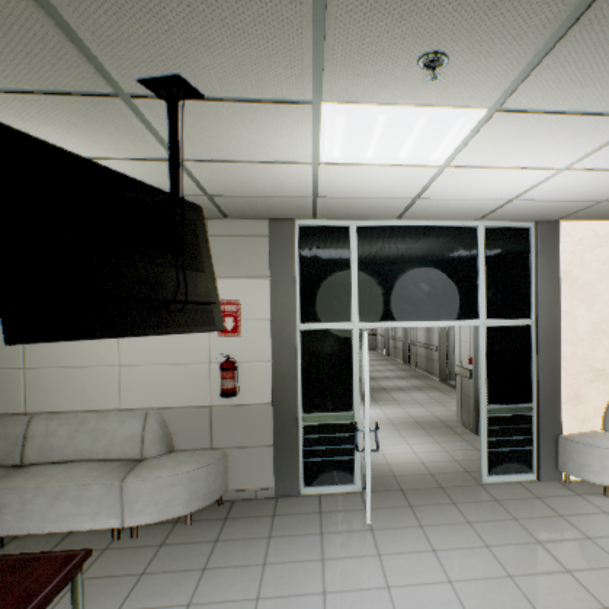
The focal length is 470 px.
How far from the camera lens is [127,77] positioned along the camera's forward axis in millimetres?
2436

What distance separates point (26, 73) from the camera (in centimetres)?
245

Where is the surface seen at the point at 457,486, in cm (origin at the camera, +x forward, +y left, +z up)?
(546, -191, -226)

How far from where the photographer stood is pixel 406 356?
66.4ft

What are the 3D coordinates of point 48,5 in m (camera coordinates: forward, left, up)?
(1.94, 0.93, 1.11)

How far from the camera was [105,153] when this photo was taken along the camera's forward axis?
11.6 feet

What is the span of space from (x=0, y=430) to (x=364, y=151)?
4.85 meters

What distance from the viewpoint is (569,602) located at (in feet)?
10.1

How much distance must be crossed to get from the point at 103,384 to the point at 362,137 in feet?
13.8

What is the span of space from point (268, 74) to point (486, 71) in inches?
41.3

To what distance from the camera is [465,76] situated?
88.3 inches

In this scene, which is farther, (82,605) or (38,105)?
(82,605)

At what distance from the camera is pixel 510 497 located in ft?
16.4

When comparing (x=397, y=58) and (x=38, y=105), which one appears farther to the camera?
(x=38, y=105)

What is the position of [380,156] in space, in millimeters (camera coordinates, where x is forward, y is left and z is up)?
(3399, -575, 1077)

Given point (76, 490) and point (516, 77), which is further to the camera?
point (76, 490)

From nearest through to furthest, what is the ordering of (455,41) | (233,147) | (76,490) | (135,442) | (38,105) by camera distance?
(455,41)
(38,105)
(233,147)
(76,490)
(135,442)

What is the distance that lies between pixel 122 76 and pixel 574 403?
5763 mm

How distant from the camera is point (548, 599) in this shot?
313cm

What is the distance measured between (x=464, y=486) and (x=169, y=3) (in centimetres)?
550

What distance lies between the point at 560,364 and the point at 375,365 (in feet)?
48.2

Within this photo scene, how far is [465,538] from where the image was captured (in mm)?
4144

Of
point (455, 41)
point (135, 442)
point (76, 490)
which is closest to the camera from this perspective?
point (455, 41)
